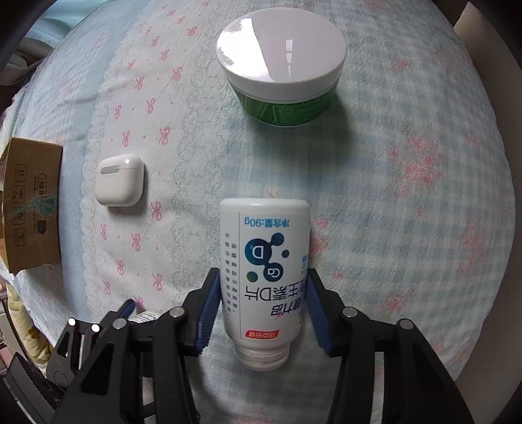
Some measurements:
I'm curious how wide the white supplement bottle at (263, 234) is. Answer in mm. 44 millimetres
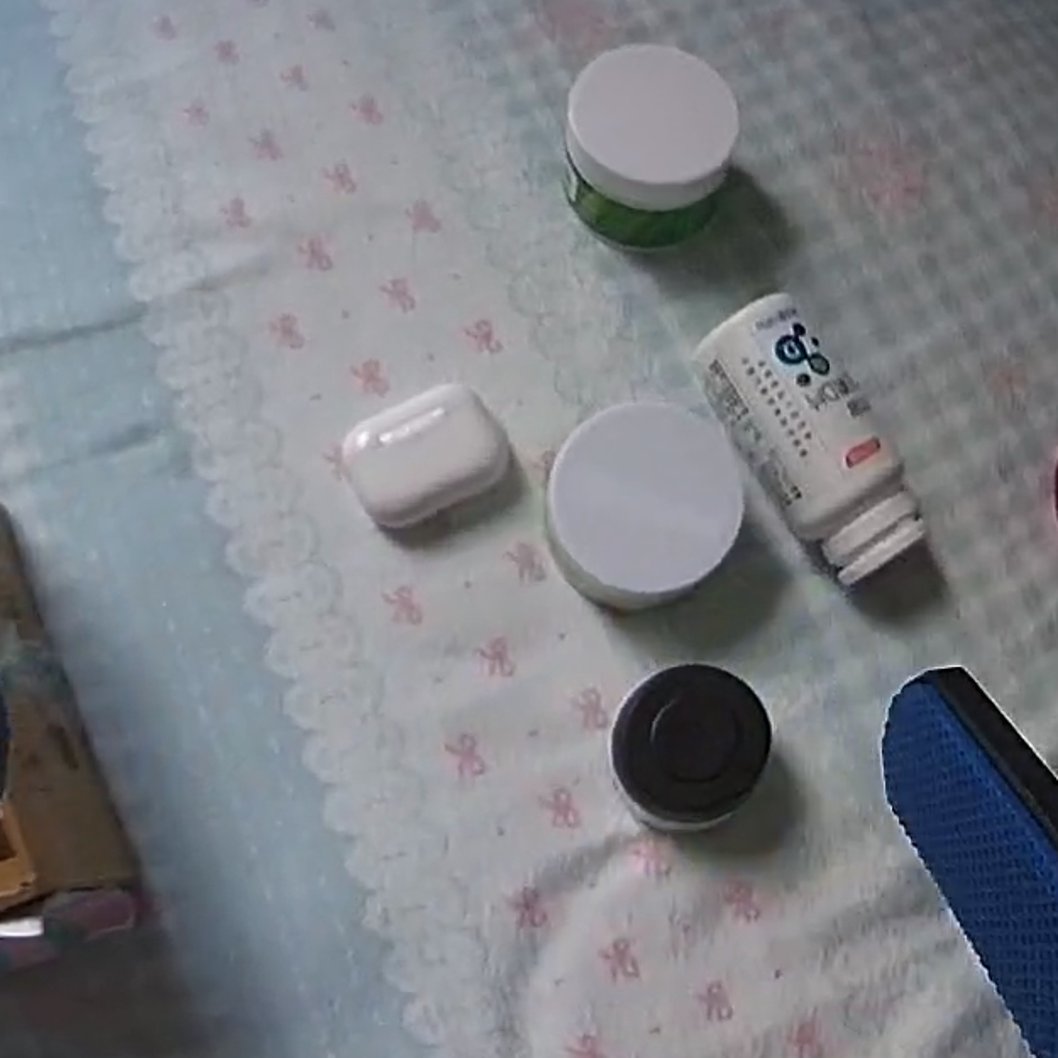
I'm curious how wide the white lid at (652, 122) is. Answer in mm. 67 millimetres
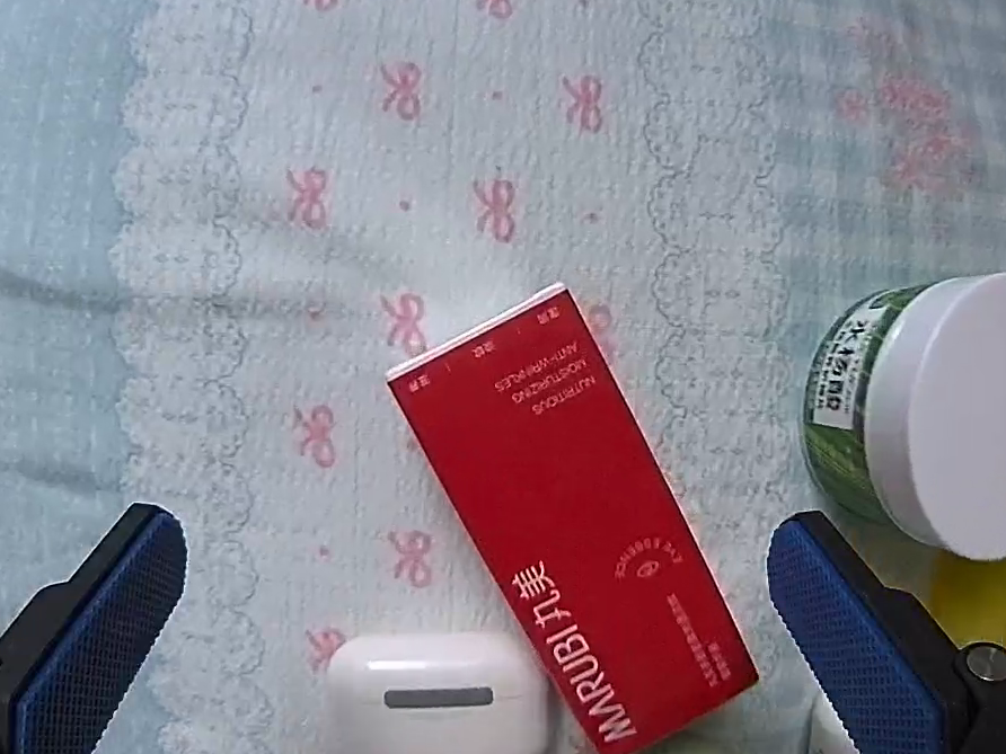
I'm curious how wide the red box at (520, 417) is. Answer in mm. 40 millimetres
